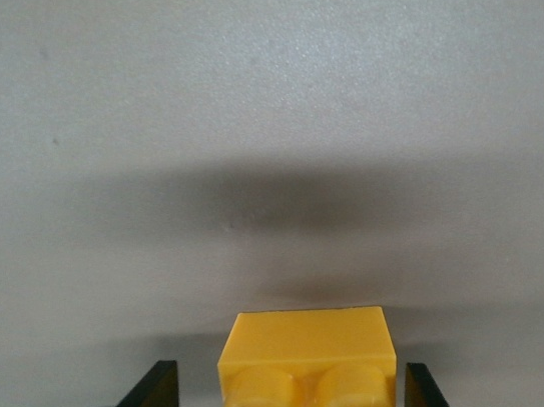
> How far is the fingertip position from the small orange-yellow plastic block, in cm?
3.3
